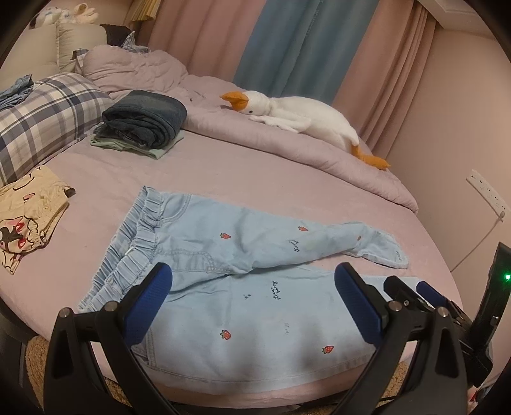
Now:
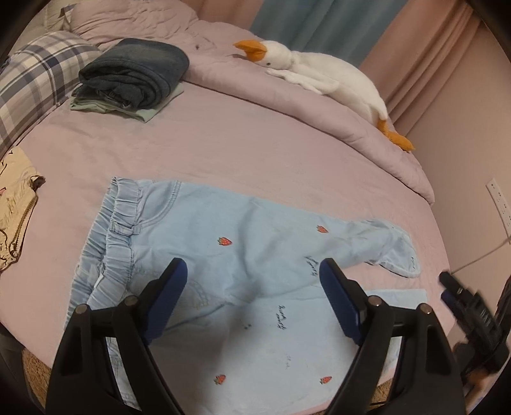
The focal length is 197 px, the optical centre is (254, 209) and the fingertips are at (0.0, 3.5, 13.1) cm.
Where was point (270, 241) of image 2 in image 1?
[261, 235]
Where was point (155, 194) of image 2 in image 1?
[173, 201]
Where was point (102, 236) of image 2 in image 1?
[133, 223]
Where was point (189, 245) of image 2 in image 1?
[198, 236]
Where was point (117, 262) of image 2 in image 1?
[144, 242]
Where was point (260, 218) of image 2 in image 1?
[252, 220]
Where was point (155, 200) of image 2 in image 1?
[172, 206]
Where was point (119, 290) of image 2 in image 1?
[144, 261]
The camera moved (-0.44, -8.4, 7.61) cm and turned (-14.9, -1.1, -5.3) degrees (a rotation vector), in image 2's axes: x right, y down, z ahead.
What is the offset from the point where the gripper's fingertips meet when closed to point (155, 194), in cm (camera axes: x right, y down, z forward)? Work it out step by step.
Same point in image 1: (173, 201)
Lens distortion: small
Without the rotation = (173, 201) rotated by (14.9, 1.1, 5.3) degrees = (177, 140)
Shift in y = 140 - 194 = -54 px
Pixels from centre = 140 - 209 = -69 px
Depth = (focal length * move down - pixels from centre * move ahead) / shift = (197 * (-8.4) - (-69) * 7.61) / (-54) = (-1654.8 - (-525.09)) / (-54) = -1129.71 / (-54) = 20.9 cm
Right of the camera: about -11.6 cm
Down from the camera: about -1.7 cm
From the fingertips = (right, down, depth) - fingertips = (-11.6, -1.7, 20.9) - (0.0, 3.5, 13.1) = (-11.6, -5.2, 7.8) cm
Would the fingertips close on that exact spot? no
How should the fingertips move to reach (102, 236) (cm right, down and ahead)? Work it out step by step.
Same point in image 1: (133, 223)
Lens distortion: too large to triangulate
Depth by eye: about 15.4 cm
Right of the camera: about -15.5 cm
Down from the camera: about 2.8 cm
From the fingertips = (right, down, depth) - fingertips = (-15.5, 2.8, 15.4) - (0.0, 3.5, 13.1) = (-15.5, -0.7, 2.3) cm
Would the fingertips close on that exact spot? no
